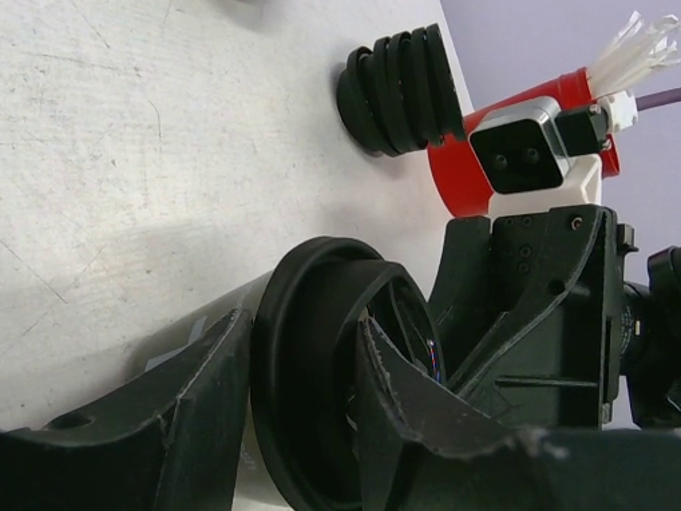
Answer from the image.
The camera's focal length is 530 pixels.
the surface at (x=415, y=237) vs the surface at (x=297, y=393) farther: the surface at (x=415, y=237)
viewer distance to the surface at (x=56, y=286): 19.0 centimetres
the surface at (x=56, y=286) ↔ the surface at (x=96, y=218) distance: 3.4 centimetres
